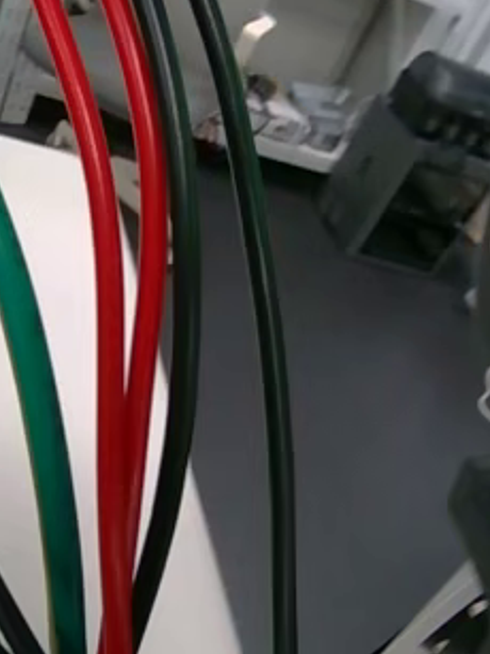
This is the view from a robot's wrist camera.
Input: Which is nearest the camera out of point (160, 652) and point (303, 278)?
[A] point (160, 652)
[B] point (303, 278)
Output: [A] point (160, 652)
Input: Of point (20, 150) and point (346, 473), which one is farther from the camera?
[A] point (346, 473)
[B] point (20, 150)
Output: [A] point (346, 473)
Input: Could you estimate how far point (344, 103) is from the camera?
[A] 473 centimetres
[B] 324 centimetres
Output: [B] 324 centimetres
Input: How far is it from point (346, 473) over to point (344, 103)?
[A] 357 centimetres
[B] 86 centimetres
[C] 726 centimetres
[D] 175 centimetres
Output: [D] 175 centimetres
